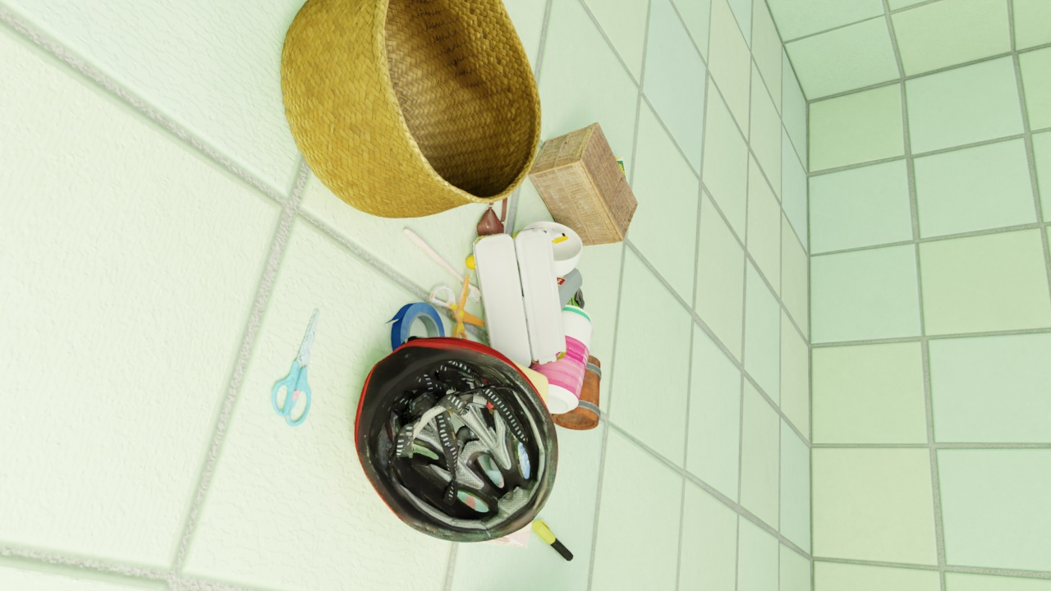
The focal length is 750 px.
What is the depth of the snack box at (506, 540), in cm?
101.6
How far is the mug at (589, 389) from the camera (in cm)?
129.4
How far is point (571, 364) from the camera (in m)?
1.183
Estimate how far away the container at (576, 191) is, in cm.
133.8
